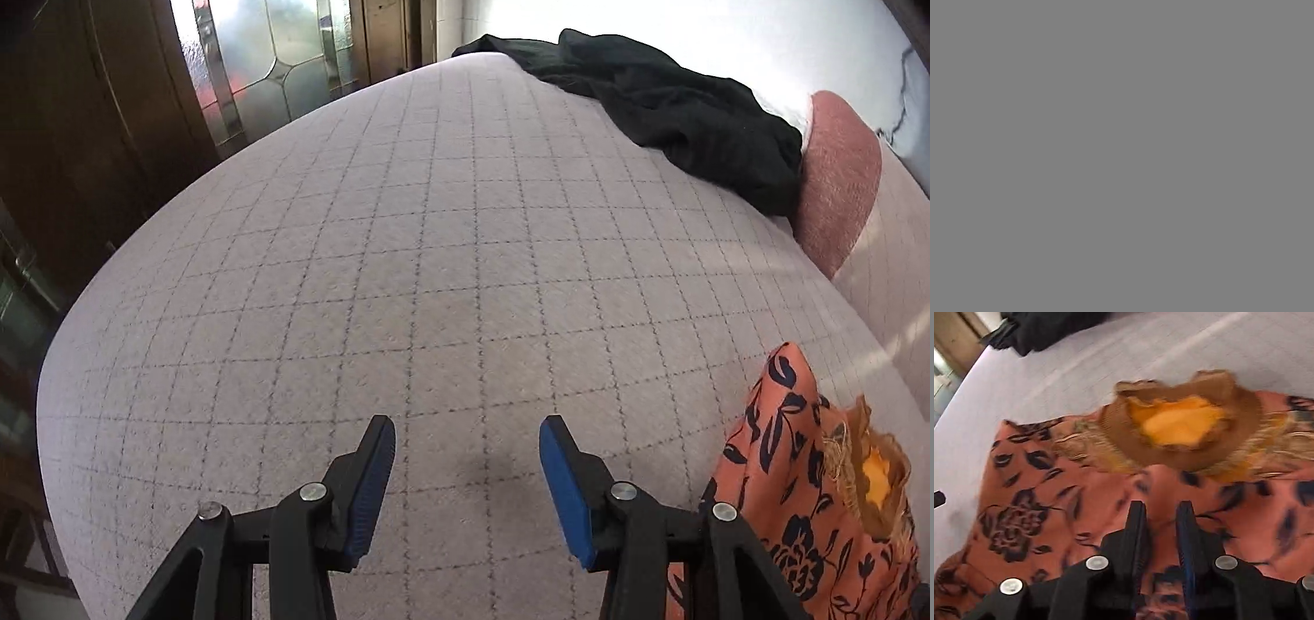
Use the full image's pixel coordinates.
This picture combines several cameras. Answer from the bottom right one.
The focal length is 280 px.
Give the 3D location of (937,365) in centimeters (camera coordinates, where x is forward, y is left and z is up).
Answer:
(93.1, 78.2, 37.9)

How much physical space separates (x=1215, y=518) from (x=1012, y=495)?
8.24 inches

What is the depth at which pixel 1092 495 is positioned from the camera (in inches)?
9.55

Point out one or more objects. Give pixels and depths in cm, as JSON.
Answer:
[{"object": "orange garment", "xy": [1244, 523], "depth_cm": 16.5}, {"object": "gold embroidered neckline", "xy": [1180, 432], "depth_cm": 23.5}]

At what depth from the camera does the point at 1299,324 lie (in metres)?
0.255

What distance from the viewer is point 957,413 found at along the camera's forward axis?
577mm

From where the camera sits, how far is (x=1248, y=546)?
0.514 ft

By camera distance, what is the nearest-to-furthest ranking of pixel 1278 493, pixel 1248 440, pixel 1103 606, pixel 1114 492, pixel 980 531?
1. pixel 1103 606
2. pixel 1278 493
3. pixel 1248 440
4. pixel 1114 492
5. pixel 980 531

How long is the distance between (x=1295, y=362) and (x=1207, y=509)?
0.595 feet

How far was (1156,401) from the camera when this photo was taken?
0.269 metres

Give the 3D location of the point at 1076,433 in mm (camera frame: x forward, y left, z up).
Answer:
(291, 49, 33)

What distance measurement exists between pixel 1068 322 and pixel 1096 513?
0.360 m

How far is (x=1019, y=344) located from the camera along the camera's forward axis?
1.663 ft

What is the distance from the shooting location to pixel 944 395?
38.97 inches

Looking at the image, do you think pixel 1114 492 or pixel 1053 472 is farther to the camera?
pixel 1053 472

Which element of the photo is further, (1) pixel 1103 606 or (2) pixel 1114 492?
(2) pixel 1114 492

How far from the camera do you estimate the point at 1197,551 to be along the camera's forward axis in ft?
0.277

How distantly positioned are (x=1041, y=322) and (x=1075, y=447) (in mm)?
316
